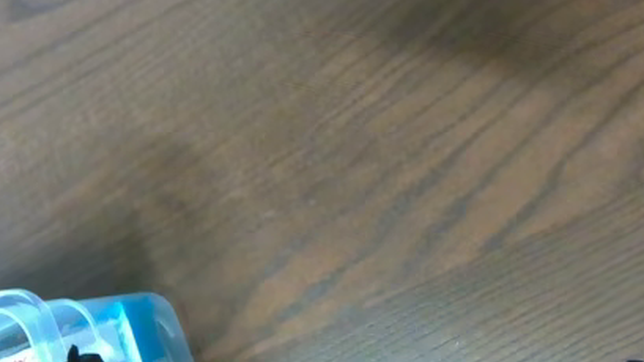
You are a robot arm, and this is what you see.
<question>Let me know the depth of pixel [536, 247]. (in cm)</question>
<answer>about 23.2 cm</answer>
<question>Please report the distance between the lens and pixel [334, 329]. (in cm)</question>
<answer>about 25.9 cm</answer>
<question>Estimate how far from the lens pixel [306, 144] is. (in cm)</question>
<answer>about 27.2 cm</answer>
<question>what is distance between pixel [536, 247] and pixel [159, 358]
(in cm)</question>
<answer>about 19.3 cm</answer>
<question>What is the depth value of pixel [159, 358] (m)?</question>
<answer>about 0.259 m</answer>
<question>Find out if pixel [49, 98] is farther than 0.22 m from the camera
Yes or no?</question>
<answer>yes</answer>
